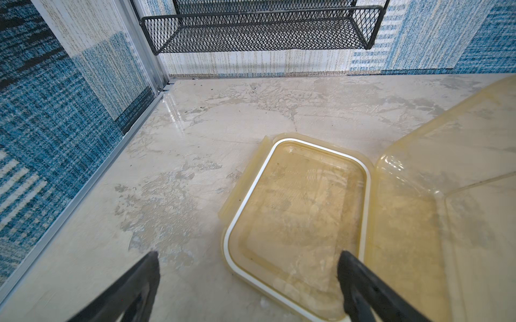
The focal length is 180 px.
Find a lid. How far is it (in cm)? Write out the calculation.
Pixel: (300, 218)
Opposite edges: (274, 299), (322, 142)
Size in pixels = √((322 - 274)² + (299 - 142)²) = 164 px
Actual size ≈ 17.9 cm
Distance = focal length × actual size / size in pixels = 180 × 17.9 / 164 = 19.6 cm
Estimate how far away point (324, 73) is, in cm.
37.1
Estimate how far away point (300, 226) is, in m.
0.178
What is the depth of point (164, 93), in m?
0.381
